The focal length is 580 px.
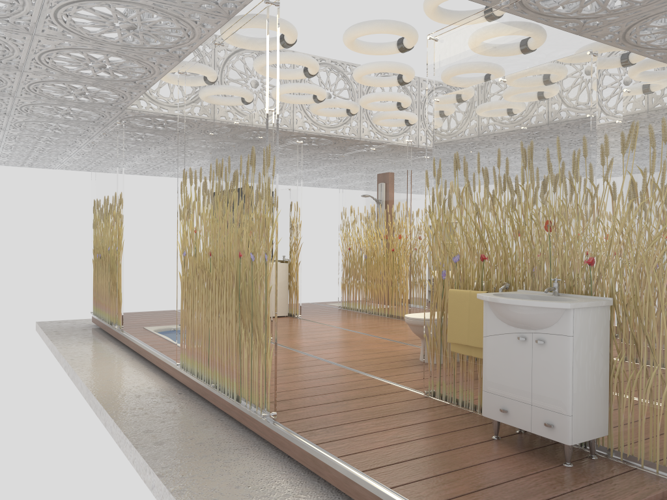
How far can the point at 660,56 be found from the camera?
9.01 ft

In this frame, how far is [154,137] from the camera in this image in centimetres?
931

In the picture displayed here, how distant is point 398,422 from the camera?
3.57 metres

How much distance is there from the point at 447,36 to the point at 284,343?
3.68 meters

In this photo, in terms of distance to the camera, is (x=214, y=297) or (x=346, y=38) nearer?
(x=214, y=297)

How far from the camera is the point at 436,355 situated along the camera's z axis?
4.07 metres

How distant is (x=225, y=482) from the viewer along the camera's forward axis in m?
3.04

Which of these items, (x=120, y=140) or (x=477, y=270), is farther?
(x=120, y=140)

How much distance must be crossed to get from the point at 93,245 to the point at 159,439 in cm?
558

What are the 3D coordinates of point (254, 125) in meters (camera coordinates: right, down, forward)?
(-0.50, -0.79, 3.69)

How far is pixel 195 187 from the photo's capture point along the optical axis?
15.3 ft

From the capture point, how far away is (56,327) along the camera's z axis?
8440mm

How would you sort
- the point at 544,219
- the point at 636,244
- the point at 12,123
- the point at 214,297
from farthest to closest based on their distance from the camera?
the point at 12,123 → the point at 214,297 → the point at 544,219 → the point at 636,244

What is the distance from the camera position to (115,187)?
724 centimetres

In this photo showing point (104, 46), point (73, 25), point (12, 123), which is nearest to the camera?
point (73, 25)

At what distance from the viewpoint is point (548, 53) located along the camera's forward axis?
10.8 feet

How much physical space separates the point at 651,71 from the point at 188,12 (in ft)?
10.2

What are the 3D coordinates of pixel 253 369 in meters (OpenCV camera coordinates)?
(-0.51, 0.76, 3.70)

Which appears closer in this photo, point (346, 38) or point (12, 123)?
point (346, 38)

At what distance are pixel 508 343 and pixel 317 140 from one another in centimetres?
686

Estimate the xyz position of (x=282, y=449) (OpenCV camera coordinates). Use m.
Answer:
(-0.30, 1.17, 3.39)

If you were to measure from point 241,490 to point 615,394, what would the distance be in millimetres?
1966

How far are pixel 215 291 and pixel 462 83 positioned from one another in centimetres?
228
